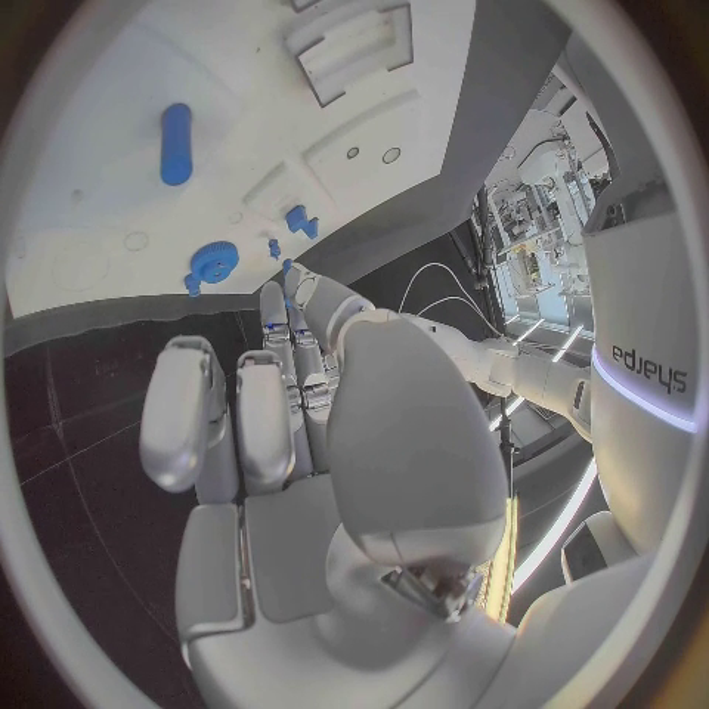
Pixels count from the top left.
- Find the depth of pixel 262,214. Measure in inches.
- Approx. 7.3 inches
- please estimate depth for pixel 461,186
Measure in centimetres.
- Approx. 31.3 centimetres
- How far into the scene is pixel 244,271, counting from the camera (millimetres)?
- Approx. 284 millimetres
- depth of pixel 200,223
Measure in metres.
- Approx. 0.147 metres
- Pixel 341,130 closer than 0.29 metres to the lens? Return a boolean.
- True
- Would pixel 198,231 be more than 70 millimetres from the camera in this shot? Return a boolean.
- True
